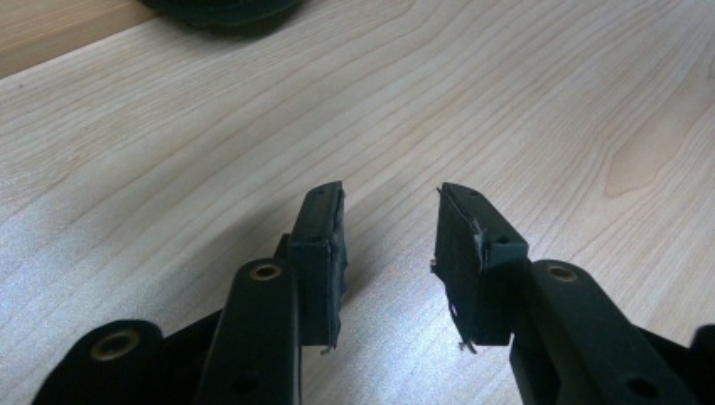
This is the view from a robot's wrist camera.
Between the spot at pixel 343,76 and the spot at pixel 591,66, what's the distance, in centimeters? My estimate is 13.9 centimeters.
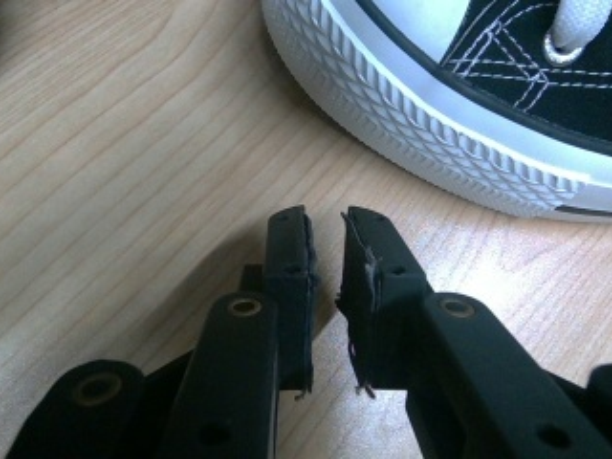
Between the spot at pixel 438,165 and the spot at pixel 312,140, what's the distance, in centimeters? My estimate is 3.8 centimeters.
